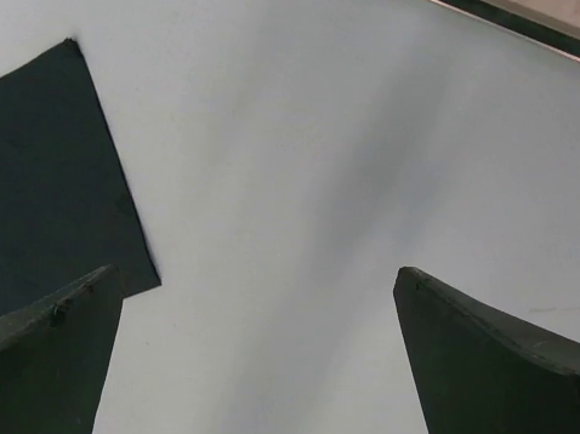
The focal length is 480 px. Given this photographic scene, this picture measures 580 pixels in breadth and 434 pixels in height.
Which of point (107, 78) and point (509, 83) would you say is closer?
point (509, 83)

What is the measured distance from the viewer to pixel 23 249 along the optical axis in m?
0.371

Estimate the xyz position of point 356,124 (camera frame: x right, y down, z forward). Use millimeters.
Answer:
(42, -60, 311)

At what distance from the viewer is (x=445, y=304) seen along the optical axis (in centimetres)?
11.3

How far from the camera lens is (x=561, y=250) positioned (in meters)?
0.291

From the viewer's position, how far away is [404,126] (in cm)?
30.5

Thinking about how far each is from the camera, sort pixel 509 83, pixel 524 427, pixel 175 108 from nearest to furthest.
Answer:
pixel 524 427
pixel 509 83
pixel 175 108

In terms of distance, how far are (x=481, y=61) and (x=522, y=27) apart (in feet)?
0.092

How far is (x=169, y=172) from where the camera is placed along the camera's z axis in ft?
1.118

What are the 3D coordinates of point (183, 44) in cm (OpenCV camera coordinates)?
(-7.5, -12.2, 33.2)

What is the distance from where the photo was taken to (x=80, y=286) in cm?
12.0

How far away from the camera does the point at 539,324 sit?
29.6 cm

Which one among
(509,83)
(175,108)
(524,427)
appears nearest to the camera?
(524,427)

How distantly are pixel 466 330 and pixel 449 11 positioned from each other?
0.251 m

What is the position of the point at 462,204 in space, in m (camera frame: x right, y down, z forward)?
(0.107, -0.008, 0.301)

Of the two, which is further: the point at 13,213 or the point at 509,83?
the point at 13,213

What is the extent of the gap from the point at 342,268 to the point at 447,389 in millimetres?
207

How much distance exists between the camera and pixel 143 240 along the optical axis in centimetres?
34.8

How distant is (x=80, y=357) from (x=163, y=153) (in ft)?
0.801

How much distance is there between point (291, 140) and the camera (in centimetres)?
32.0

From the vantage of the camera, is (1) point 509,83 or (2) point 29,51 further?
(2) point 29,51

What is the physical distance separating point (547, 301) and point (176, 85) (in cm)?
28.1

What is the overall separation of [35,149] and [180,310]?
0.564 ft
